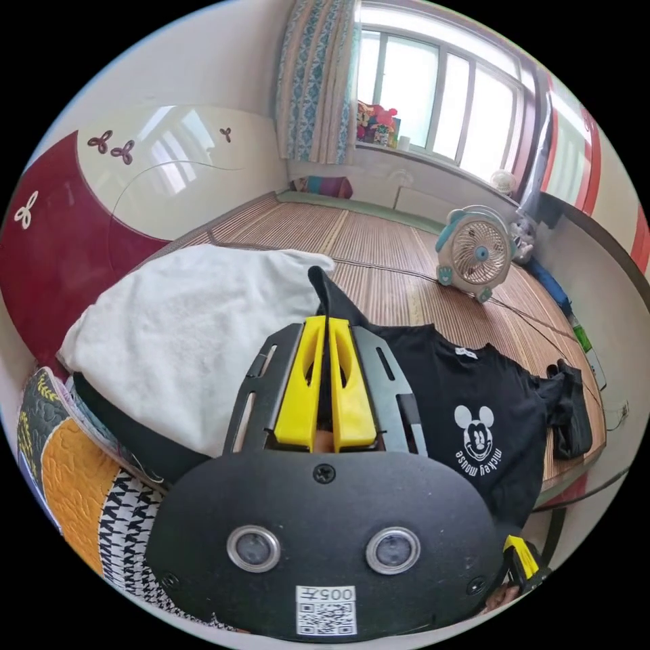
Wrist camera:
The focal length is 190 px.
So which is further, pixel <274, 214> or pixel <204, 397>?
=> Pixel <274, 214>.
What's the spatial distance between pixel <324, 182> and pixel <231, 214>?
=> 39.8 inches.
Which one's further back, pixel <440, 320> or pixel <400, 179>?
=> Pixel <400, 179>.
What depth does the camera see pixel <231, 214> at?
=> 34.8 inches.
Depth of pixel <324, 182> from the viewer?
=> 56.3 inches.
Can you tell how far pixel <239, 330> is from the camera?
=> 8.8 inches.
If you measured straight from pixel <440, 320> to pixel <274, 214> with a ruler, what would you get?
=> 44.4 inches.
